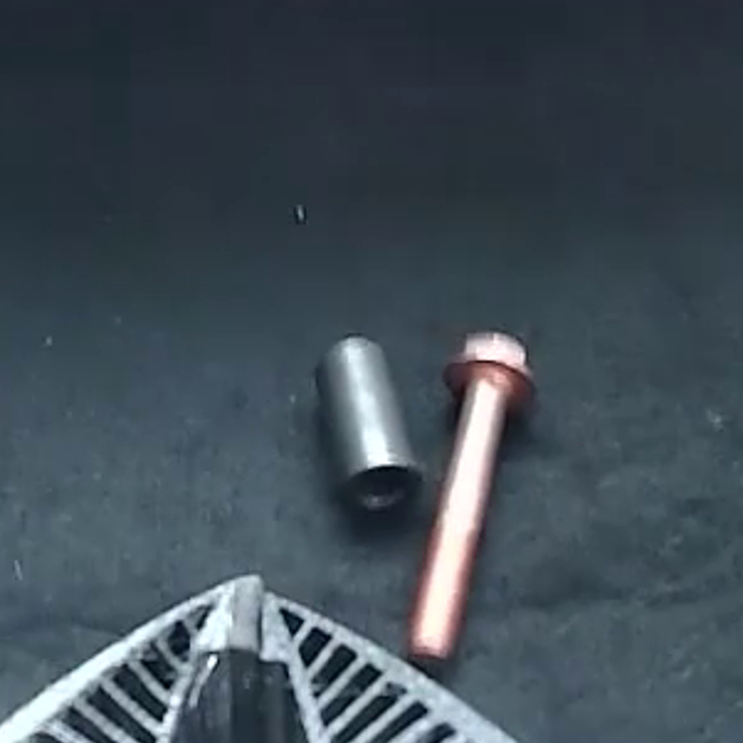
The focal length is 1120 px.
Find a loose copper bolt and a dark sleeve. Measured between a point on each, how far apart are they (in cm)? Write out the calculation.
Loose copper bolt: pixel (460, 492), depth ≈ 23.4 cm
Dark sleeve: pixel (369, 425), depth ≈ 23.4 cm
Offset in the image plane ≈ 2.4 cm
Depth offset = 23.4 - 23.4 = 0.0 cm
Total distance = √(offset in the image plane² + depth offset²) = √(2.4² + 0.0²) = 2.4 cm
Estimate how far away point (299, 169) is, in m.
0.307
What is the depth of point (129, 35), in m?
0.342
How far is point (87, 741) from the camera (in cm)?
9.7
